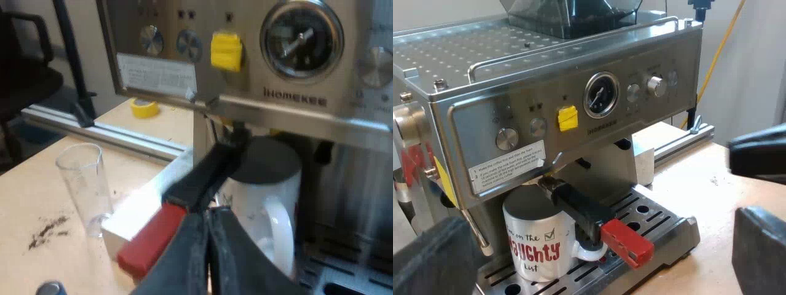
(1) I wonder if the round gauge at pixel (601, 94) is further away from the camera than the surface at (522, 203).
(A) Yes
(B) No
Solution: (B) No
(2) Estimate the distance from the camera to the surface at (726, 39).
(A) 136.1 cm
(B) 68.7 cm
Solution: (A) 136.1 cm
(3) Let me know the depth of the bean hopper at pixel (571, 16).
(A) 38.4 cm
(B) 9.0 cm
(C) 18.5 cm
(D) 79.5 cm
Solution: (A) 38.4 cm
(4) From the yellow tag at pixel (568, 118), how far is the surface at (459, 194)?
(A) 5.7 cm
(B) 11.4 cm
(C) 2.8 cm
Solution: (B) 11.4 cm
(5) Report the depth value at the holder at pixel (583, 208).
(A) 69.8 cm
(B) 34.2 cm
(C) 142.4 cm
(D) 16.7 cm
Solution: (B) 34.2 cm
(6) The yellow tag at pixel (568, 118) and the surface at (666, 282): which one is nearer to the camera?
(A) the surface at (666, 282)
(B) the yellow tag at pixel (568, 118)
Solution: (B) the yellow tag at pixel (568, 118)
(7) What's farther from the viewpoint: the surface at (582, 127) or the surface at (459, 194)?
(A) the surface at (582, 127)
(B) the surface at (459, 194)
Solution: (A) the surface at (582, 127)
